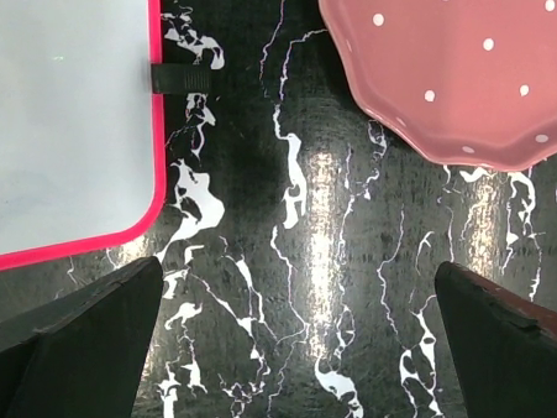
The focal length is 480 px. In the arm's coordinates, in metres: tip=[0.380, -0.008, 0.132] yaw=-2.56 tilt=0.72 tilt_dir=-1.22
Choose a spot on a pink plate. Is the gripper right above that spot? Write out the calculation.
Pink plate: at (494, 34)
Going straight down, the gripper lands at: (257, 211)
Gap right in the image ≈ 0.128 m
Gap up in the image ≈ 0.098 m
Image right, in the arm's axes = (cos(yaw), sin(yaw)) = (cos(-2.56), sin(-2.56)) = (-0.836, -0.549)
Image up, in the arm's axes = (-sin(yaw), cos(yaw)) = (0.549, -0.836)
Move = gap right × image right + gap up × image up = 0.128 × (-0.836, -0.549) + 0.098 × (0.549, -0.836) = (-0.053, -0.152) m
Goal = tip + move = (0.380, -0.008) + (-0.053, -0.152) = (0.327, -0.160) m
Length of the move = √((-0.053)² + (-0.152)²) = 0.161 m
Lined up (within 0.02 m)? 0.161 ≥ 0.02, so no
